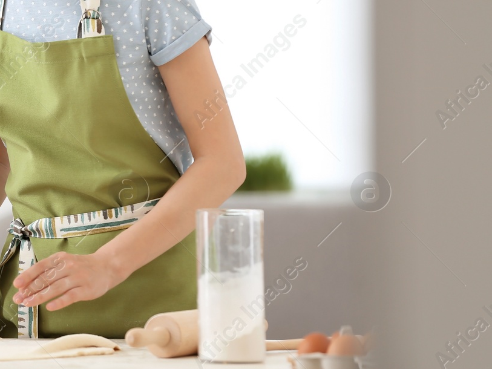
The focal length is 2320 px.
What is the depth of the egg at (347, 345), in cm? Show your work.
Opposite edges: (327, 349), (364, 351)
True size ~ 4.2 cm
Size in pixels = sqrt((364 - 327)**2 + (351 - 349)**2) = 37 px
Distance = focal length * true size / size in pixels = 2320 * 4.2 / 37 = 263.4 cm
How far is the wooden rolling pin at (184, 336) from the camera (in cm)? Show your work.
Opposite edges: (148, 349), (302, 339)
True size ~ 18.1 cm
Size in pixels = sqrt((302 - 148)**2 + (349 - 339)**2) = 154 px
Distance = focal length * true size / size in pixels = 2320 * 18.1 / 154 = 272.7 cm
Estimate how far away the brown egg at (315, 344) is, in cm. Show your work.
Opposite edges: (299, 344), (329, 342)
True size ~ 3.5 cm
Size in pixels = sqrt((329 - 299)**2 + (344 - 342)**2) = 30 px
Distance = focal length * true size / size in pixels = 2320 * 3.5 / 30 = 270.7 cm
